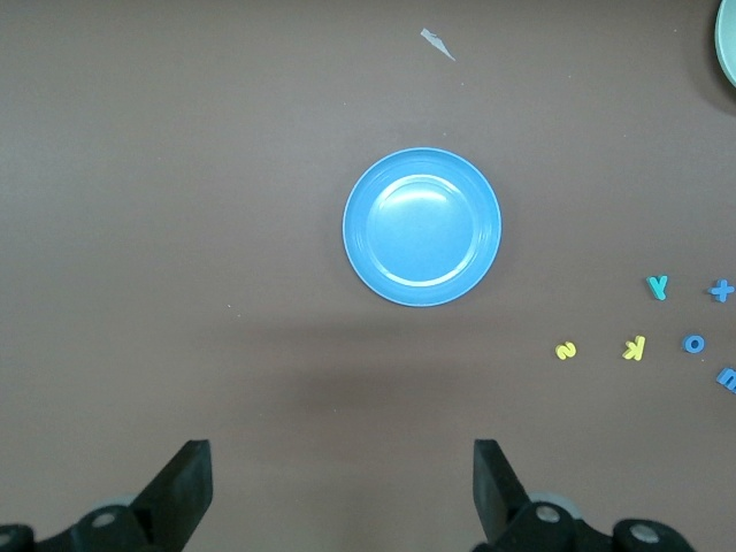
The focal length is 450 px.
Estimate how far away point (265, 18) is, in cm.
54.7
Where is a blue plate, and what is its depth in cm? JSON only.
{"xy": [422, 213], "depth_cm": 56.9}
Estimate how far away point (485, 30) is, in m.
0.547
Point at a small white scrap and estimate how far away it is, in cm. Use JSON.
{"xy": [432, 39], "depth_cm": 54.9}
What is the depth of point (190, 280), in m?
0.587
